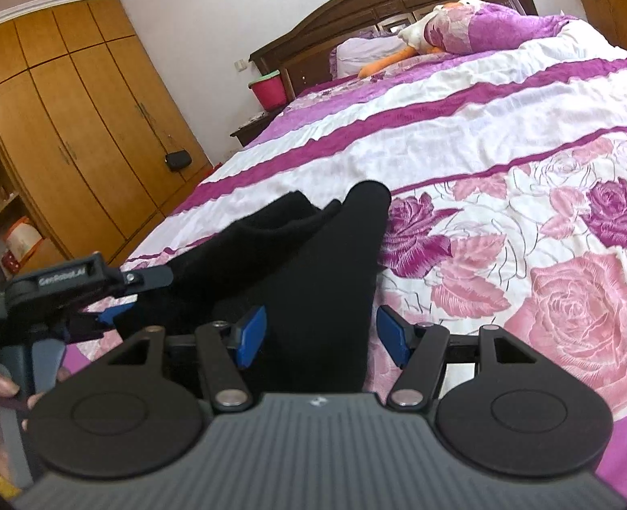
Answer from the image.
range to the spot at pixel [250, 111]: 2.268 m
camera depth of the spot at pixel [66, 207]: 1.412 m
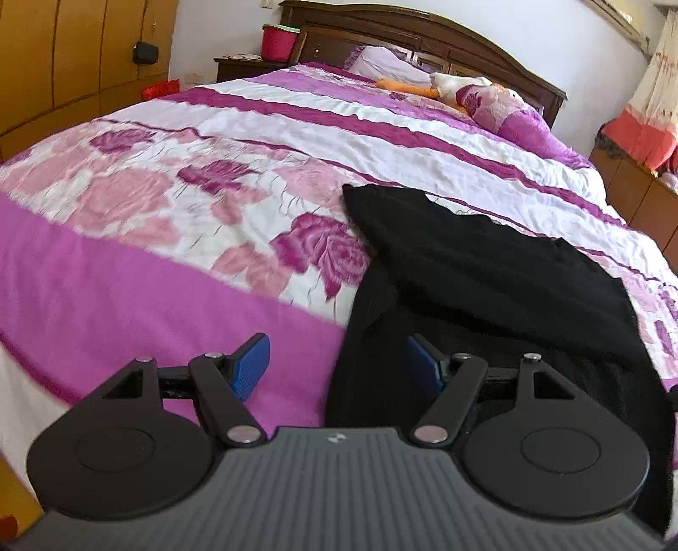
range to the spot at pixel [199, 387]: 0.077 m
camera depth of the spot at pixel [194, 330]: 0.183 m
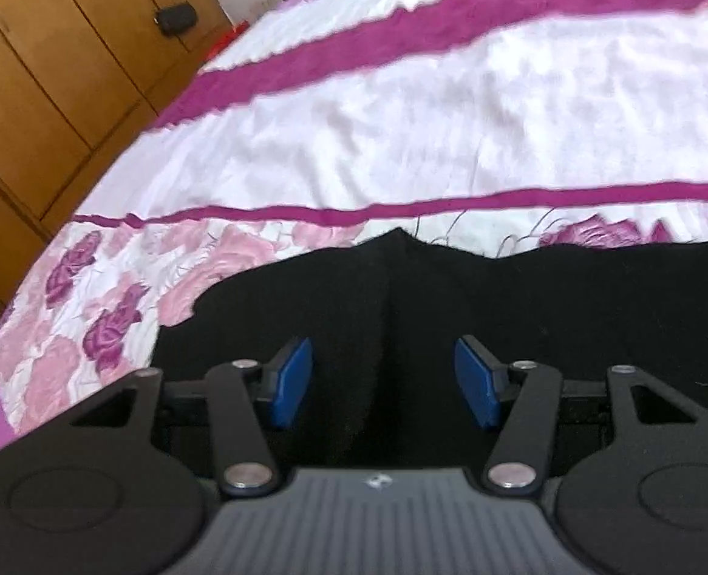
range to the spot at pixel [626, 134]: 0.218 m
camera depth of the spot at pixel [453, 296]: 0.216 m
